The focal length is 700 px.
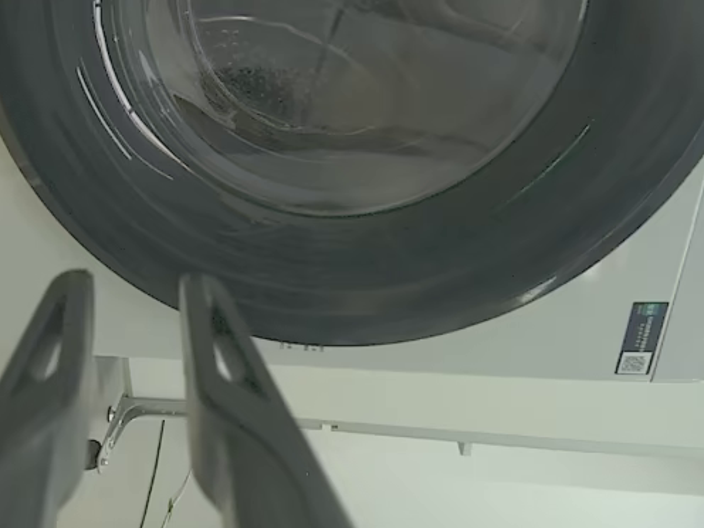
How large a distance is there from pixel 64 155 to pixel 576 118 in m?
0.329

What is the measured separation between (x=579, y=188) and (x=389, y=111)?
0.128 meters

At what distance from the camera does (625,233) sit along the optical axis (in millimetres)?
481

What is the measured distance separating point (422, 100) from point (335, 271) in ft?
0.434

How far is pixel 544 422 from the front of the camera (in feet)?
4.223

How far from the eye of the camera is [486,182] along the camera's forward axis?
0.494m

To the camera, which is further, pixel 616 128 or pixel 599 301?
pixel 599 301

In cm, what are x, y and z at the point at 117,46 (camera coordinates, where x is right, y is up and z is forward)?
(-17.2, 16.4, 49.3)

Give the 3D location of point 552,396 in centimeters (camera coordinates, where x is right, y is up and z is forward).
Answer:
(31.1, -21.4, 127.0)

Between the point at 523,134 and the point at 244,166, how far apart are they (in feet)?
0.620

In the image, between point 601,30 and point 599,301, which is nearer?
point 601,30

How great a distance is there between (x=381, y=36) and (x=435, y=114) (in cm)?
6.6

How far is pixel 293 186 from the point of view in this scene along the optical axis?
1.726 feet

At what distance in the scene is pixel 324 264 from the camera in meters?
0.514

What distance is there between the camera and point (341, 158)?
0.519m

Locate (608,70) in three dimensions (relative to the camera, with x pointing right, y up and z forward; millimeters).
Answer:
(147, 116, 462)

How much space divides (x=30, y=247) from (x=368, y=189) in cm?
25.6

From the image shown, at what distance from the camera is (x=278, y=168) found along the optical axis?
52.5 centimetres

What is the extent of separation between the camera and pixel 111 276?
0.512 m

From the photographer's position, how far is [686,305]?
0.566m
